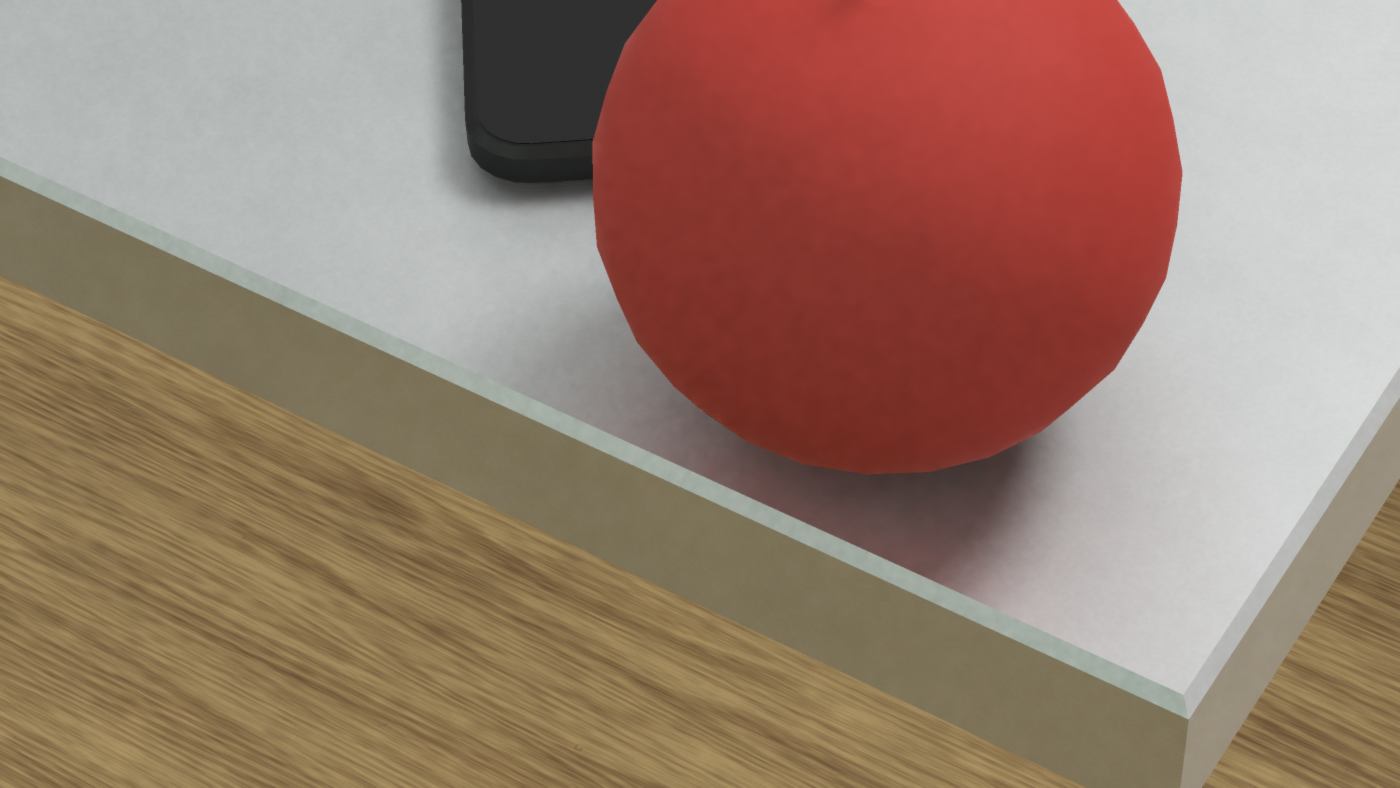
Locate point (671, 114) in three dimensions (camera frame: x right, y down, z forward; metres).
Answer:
(-0.004, -0.037, 0.451)

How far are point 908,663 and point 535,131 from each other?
0.106m

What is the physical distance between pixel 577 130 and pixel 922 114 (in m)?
0.104

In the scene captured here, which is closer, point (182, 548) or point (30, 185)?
point (30, 185)

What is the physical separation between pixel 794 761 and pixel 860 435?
1.156 metres

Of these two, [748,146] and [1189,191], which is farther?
[1189,191]

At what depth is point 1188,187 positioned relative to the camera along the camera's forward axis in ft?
1.738

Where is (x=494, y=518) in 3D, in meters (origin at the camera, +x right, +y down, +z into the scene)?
(-0.104, 0.063, 1.708)

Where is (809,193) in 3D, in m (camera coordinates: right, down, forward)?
(0.014, -0.026, 0.439)

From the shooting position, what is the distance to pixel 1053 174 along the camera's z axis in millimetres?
442

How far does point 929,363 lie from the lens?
445mm

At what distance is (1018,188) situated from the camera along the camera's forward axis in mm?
440

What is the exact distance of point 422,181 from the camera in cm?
53.6

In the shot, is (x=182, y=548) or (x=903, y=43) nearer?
(x=903, y=43)

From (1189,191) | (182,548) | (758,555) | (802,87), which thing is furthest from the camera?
(182,548)

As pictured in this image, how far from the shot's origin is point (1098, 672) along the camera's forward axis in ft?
1.535

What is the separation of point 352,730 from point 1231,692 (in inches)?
46.19

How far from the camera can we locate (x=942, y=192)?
43.7 cm

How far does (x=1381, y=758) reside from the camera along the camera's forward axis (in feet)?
5.219

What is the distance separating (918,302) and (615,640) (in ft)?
4.008

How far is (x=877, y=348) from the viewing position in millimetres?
444

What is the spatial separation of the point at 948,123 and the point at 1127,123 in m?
0.028

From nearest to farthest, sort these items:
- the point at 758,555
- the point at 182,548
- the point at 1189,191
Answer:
the point at 758,555 < the point at 1189,191 < the point at 182,548
